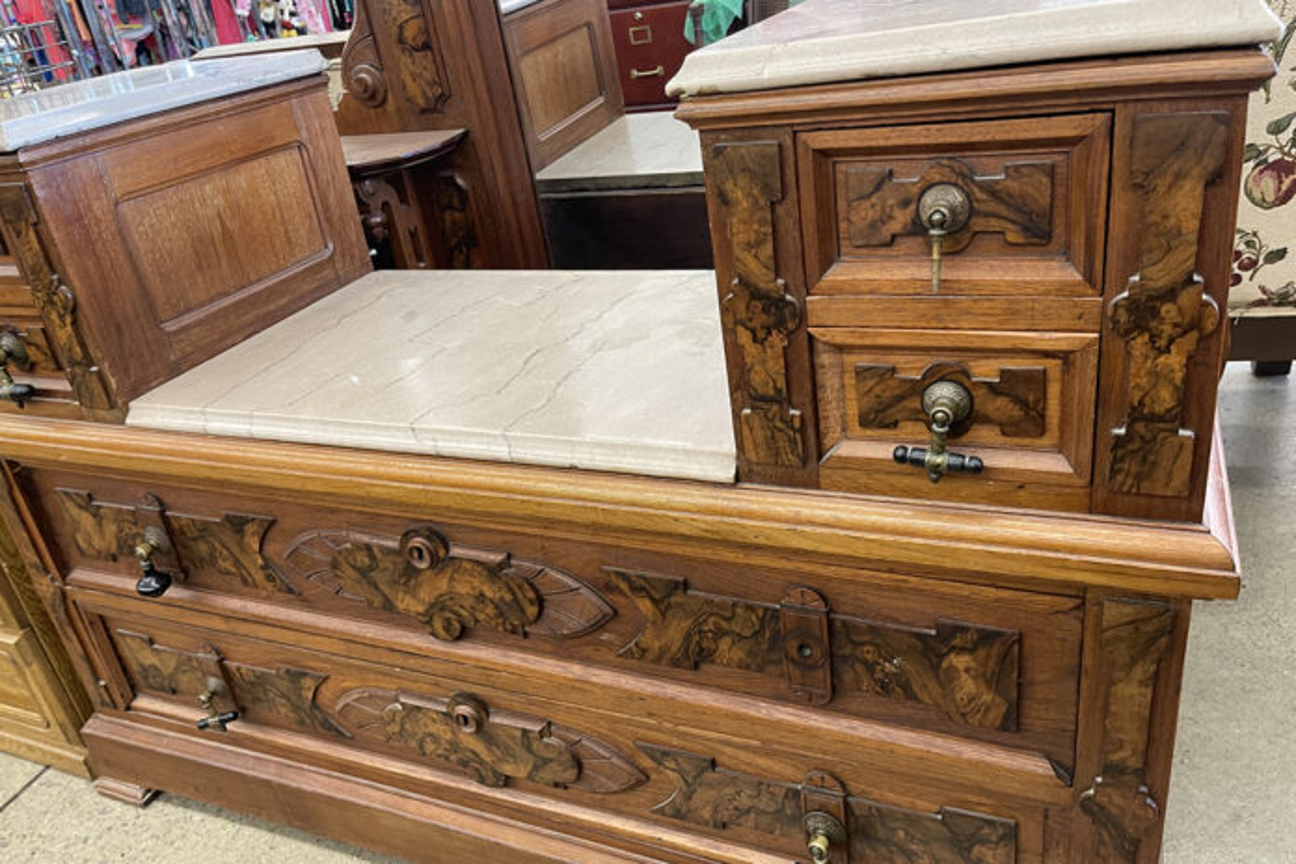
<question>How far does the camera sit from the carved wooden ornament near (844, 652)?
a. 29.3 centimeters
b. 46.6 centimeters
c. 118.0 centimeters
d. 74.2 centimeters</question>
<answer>c. 118.0 centimeters</answer>
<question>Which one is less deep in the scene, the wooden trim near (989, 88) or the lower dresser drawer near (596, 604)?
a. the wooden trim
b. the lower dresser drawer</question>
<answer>a. the wooden trim</answer>
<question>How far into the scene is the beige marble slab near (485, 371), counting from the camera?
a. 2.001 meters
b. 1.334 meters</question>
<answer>b. 1.334 meters</answer>
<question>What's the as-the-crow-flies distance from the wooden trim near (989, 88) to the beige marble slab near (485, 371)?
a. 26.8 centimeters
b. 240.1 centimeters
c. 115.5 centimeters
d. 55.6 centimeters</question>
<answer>d. 55.6 centimeters</answer>
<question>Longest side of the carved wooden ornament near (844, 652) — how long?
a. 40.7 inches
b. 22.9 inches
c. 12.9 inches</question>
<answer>c. 12.9 inches</answer>
